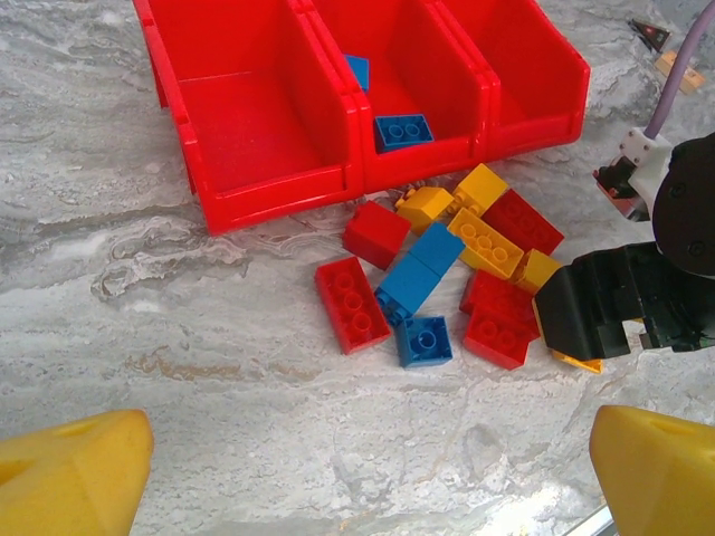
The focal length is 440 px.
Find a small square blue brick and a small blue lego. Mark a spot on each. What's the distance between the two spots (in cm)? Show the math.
Small square blue brick: pixel (438, 248), depth: about 33.4 cm
Small blue lego: pixel (359, 61), depth: about 39.5 cm
Gap across the image: about 18.2 cm
Depth gap = 39.5 - 33.4 = 6.1 cm
Total distance = sqrt(gap across the image^2 + depth gap^2) = sqrt(18.2^2 + 6.1^2) = 19.2 cm
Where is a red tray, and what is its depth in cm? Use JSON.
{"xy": [274, 114], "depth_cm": 38.9}
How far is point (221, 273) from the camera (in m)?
0.319
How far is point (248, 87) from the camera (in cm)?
39.6
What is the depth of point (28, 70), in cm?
35.3
